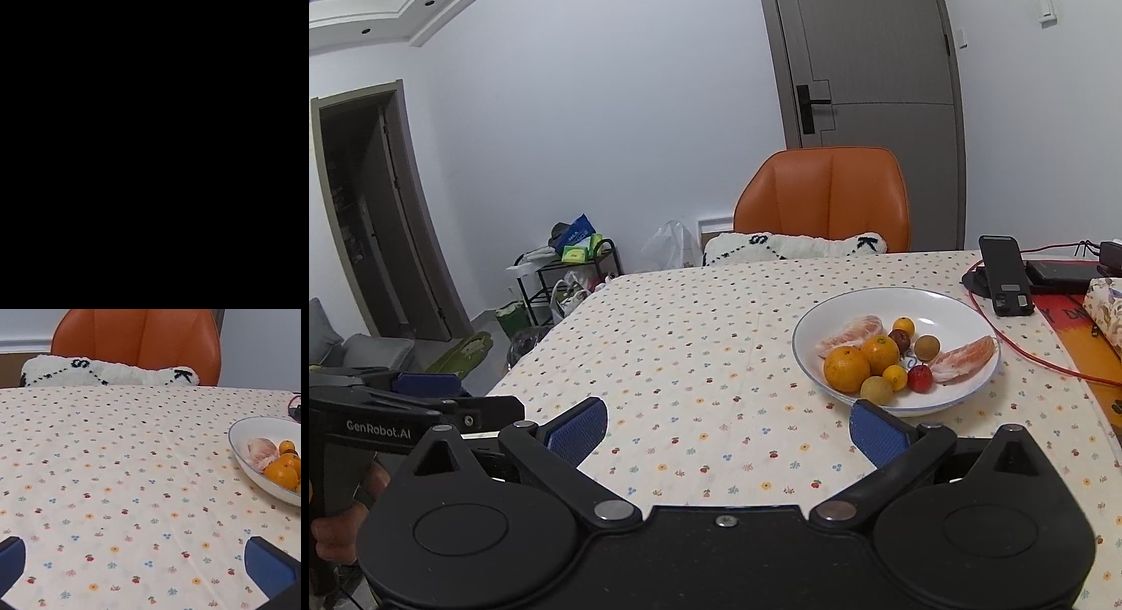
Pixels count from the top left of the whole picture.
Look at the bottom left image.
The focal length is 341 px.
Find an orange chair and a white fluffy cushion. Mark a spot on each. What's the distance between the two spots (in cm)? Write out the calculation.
Orange chair: at (139, 335), depth ≈ 94.0 cm
White fluffy cushion: at (109, 372), depth ≈ 86.6 cm
Difference across the image ≈ 15.4 cm
Depth difference = 94.0 − 86.6 = 7.4 cm
Straight-line distance = √(difference across the image² + depth difference²) = √(15.4² + 7.4²) = 17.1 cm
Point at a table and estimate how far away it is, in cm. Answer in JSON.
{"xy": [59, 474], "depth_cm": 38.8}
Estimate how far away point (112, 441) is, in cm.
46.3
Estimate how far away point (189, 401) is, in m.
0.61
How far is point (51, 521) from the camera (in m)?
0.32
